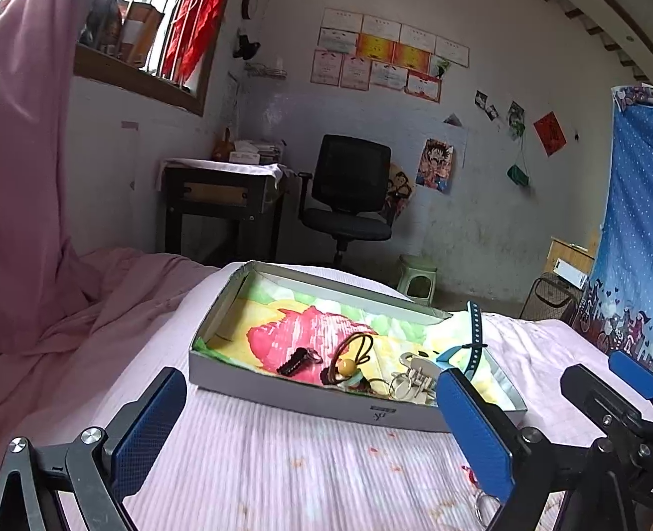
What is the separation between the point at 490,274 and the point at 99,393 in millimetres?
2701

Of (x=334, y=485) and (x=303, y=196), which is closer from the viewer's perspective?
(x=334, y=485)

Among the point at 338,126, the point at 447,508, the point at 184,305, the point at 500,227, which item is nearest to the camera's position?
the point at 447,508

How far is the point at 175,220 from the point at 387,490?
106.3cm

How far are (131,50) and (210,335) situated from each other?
85.4 centimetres

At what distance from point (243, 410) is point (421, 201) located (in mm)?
2193

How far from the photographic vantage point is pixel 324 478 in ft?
0.561

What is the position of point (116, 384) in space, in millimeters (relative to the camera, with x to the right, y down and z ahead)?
(-202, 113, 230)

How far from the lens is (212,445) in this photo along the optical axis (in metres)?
0.178

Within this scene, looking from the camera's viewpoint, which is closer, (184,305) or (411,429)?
(411,429)

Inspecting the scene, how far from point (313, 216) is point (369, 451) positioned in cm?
152.3

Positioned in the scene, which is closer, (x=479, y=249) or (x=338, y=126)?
(x=338, y=126)

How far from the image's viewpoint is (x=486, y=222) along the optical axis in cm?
224.3

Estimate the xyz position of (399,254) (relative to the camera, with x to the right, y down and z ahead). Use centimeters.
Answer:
(54.9, -8.9, 228.5)

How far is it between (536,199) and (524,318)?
4.308ft

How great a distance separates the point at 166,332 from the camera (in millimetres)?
336

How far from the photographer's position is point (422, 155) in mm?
2080

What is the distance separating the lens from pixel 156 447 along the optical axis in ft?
0.232

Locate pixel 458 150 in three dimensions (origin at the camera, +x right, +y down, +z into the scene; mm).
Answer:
(1007, -879, 2070)

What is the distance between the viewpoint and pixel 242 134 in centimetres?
192.4

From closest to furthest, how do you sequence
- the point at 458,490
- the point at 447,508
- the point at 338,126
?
the point at 447,508 < the point at 458,490 < the point at 338,126

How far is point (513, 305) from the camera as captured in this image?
2449 mm

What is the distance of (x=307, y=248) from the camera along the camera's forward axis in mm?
2228
